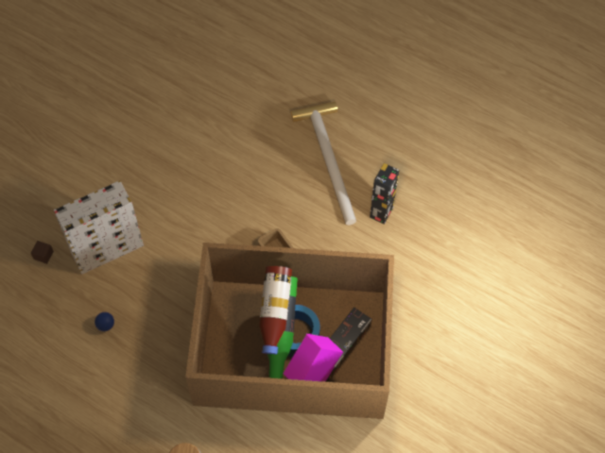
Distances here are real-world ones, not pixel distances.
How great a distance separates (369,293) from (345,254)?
177 mm

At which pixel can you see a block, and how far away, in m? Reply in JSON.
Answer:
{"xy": [313, 360], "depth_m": 2.170}

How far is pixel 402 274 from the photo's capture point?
242.6 centimetres

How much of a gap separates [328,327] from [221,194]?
415 mm

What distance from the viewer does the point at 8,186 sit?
2530 mm

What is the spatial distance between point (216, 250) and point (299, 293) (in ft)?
0.771

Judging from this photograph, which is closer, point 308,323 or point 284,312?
point 284,312

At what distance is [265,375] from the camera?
2.309 m

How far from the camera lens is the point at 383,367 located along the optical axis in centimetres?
219.4

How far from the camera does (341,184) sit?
250.7 centimetres

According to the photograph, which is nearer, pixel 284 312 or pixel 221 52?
pixel 284 312

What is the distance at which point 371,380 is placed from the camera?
230.3 centimetres

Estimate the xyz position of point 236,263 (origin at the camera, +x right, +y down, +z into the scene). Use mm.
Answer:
(-141, 80, 2324)

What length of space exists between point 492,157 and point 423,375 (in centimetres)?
58.0

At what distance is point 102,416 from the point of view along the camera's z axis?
226.8 centimetres

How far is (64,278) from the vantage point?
2.418m

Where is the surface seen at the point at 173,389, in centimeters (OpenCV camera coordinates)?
(-27.3, 34.5, 229.6)

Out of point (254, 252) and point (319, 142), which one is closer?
point (254, 252)
